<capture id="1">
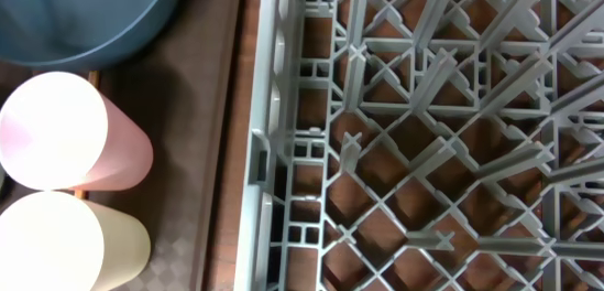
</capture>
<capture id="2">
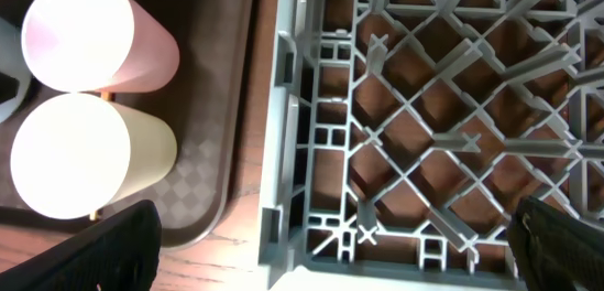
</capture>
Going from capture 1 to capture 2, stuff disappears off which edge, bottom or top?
Top

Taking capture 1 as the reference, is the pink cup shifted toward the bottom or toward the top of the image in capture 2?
Toward the top

